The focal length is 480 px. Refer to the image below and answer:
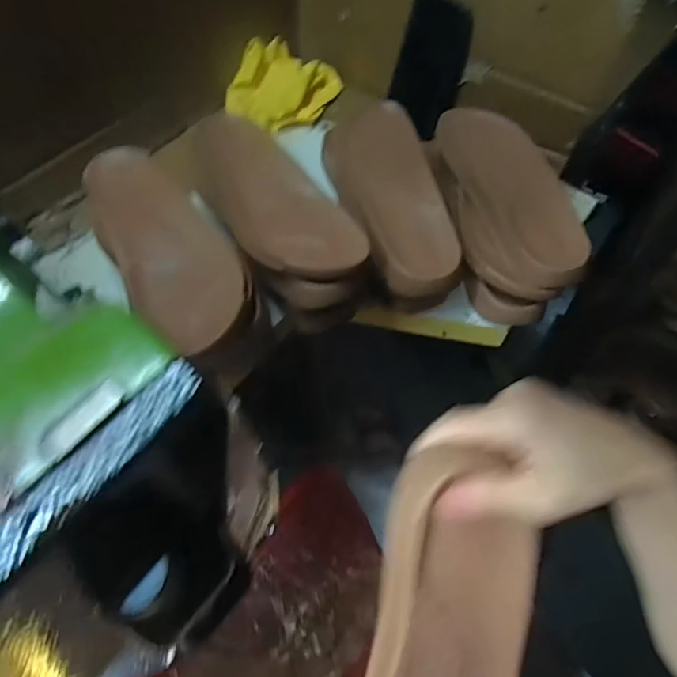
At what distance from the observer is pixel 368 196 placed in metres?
0.523

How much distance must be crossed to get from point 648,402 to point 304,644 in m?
0.739

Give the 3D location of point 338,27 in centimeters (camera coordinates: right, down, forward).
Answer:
(0.1, -45.6, 70.3)

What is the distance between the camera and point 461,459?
0.930 ft

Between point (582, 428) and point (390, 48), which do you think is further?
point (390, 48)

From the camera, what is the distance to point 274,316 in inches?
20.95

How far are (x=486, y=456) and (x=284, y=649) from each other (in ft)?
2.643

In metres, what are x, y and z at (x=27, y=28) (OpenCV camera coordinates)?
(-0.325, -0.324, 0.502)

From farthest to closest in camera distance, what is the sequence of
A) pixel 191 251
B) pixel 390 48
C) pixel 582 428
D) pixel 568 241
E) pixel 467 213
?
pixel 390 48 → pixel 467 213 → pixel 568 241 → pixel 191 251 → pixel 582 428

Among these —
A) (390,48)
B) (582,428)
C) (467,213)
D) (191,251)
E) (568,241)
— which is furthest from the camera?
(390,48)

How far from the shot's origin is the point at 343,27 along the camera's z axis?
2.298 feet

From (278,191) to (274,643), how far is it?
0.824 metres

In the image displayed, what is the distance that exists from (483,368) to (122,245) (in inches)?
42.98

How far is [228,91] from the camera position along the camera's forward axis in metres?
0.699

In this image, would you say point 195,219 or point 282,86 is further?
point 282,86

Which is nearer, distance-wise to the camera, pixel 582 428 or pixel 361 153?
pixel 582 428

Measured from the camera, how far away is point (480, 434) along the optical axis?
0.934ft

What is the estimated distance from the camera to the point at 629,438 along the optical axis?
0.268 m

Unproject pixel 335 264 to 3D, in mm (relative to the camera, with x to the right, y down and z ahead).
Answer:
(-3, -70, 456)

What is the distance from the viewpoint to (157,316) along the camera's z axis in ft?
1.304

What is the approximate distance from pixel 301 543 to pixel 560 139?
84.2 centimetres

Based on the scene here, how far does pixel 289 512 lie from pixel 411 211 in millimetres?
708

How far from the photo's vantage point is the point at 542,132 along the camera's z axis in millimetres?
609
